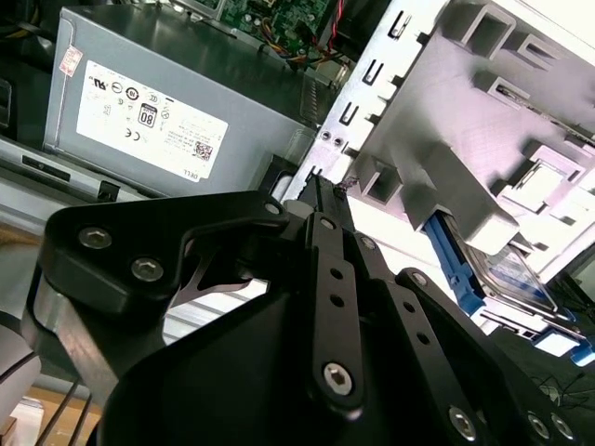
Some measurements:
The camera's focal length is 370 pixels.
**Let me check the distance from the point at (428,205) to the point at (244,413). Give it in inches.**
13.3 inches

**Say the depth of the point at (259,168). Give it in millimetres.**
214 millimetres

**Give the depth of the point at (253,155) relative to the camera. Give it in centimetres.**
21.0 centimetres

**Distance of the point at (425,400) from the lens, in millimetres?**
67 millimetres

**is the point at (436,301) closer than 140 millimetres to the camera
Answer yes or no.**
yes

